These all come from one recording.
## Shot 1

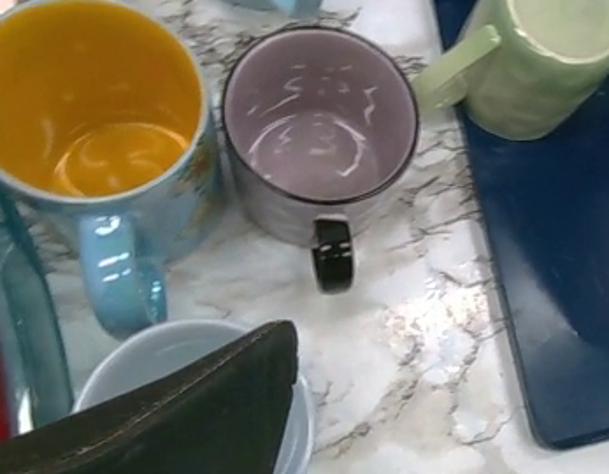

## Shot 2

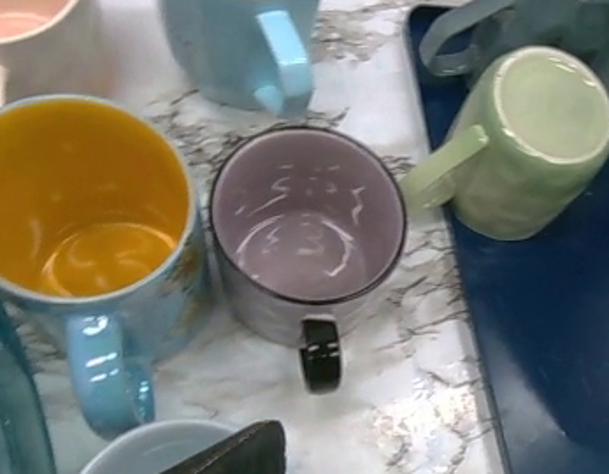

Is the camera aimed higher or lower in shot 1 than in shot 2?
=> lower
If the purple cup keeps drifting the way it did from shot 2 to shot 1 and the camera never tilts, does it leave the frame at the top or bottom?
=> top
